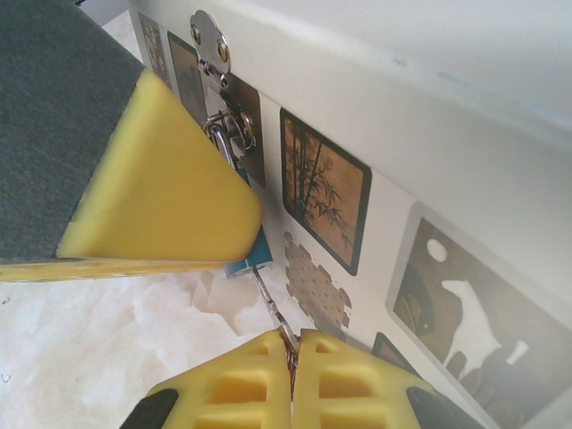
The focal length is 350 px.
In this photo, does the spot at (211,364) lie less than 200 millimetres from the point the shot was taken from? Yes
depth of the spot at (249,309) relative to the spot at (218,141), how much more 72 millimetres
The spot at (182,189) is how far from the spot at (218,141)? 42 millimetres
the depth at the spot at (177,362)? 168 millimetres
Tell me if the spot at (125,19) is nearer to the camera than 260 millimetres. No
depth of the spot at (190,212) 66 millimetres
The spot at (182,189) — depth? 64 millimetres
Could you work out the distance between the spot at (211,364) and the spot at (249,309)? 103 millimetres
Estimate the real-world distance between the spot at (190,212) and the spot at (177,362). 129 millimetres
